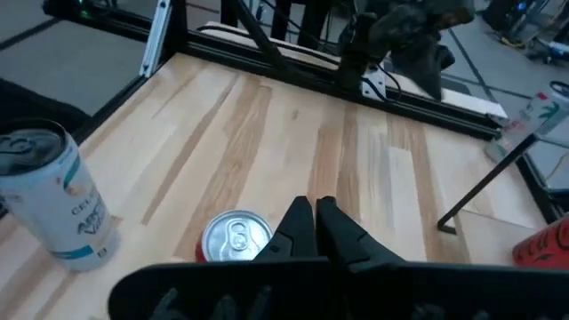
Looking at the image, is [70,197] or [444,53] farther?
[444,53]

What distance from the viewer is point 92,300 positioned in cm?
27.1

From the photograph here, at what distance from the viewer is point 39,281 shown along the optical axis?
0.894ft

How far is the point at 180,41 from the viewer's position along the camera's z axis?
60.0cm

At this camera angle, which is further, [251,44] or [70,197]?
[251,44]

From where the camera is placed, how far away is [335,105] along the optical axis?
584 millimetres

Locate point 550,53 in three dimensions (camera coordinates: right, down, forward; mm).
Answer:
(3412, -1411, 3709)

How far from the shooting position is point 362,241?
0.071 meters

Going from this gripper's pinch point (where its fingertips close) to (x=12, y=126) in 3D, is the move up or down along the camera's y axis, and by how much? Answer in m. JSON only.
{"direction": "up", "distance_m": 0.044}

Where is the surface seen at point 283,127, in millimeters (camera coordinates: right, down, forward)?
(-8, -61, 503)

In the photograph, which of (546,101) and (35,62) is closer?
(546,101)

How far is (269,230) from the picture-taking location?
22.1 cm

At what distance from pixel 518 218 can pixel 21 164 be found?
0.632 metres

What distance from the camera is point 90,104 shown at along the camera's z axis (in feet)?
1.512

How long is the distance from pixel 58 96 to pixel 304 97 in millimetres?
422

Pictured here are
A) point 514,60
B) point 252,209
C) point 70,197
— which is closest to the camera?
point 70,197

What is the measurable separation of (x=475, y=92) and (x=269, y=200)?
307.1 cm

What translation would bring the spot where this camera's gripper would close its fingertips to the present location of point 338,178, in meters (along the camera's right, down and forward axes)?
(0.068, 0.006, 0.337)

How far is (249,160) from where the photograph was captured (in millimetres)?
434

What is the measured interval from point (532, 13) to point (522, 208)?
15.956 ft

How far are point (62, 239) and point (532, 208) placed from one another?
0.662m

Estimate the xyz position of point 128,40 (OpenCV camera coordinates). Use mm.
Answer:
(-345, -265, 621)

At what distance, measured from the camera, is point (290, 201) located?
1.307 ft

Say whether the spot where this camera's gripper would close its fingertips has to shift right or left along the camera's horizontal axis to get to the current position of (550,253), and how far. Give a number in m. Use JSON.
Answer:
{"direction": "right", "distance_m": 0.269}

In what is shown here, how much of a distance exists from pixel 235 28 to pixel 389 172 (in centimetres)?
50.1

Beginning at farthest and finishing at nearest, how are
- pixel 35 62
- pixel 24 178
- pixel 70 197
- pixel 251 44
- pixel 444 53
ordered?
pixel 35 62 → pixel 251 44 → pixel 444 53 → pixel 70 197 → pixel 24 178

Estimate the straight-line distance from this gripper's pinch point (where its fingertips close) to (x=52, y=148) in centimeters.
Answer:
21.0
